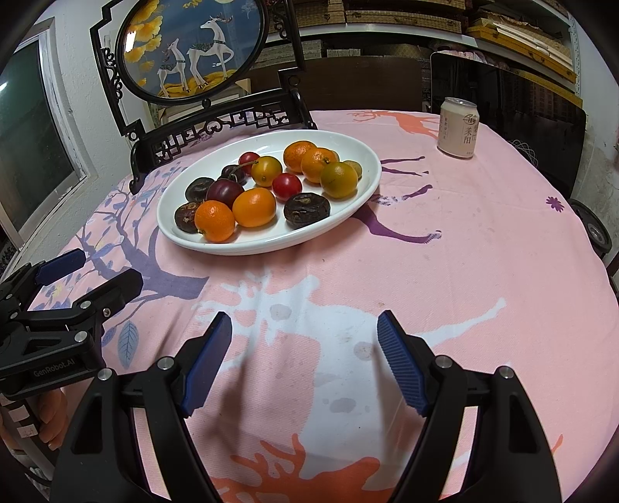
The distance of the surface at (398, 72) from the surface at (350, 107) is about 295 mm.
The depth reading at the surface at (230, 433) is 107 mm.
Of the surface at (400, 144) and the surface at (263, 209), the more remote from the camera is the surface at (400, 144).
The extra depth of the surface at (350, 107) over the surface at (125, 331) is 793 mm.
